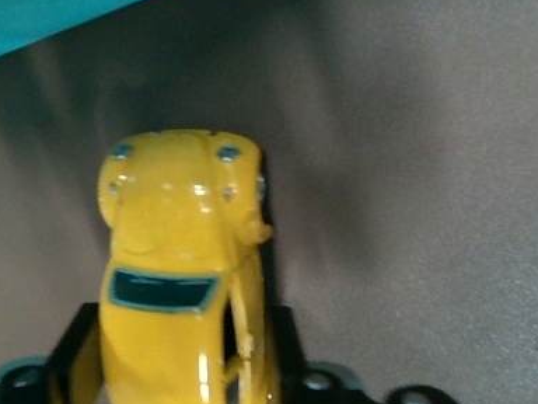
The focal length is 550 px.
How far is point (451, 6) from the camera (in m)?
0.134
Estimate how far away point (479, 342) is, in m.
0.151
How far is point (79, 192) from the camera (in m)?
0.180
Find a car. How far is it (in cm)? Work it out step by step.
Pixel: (184, 291)
Opposite edges: (100, 303), (264, 296)
Size in pixels = √((264 − 100)² + (303 − 296)²) = 164 px
Actual size ≈ 4.4 cm
Depth = focal length × actual size / size in pixels = 550 × 4.4 / 164 = 14.8 cm
